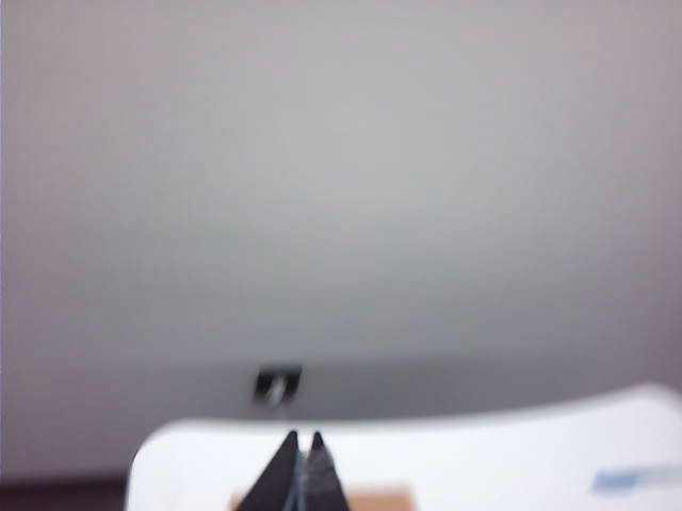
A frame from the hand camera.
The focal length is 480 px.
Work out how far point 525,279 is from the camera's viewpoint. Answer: 96.9cm
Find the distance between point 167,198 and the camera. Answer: 72.5cm
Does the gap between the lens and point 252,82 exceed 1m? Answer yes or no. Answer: no
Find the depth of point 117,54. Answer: 61.3cm
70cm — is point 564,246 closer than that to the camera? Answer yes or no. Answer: no
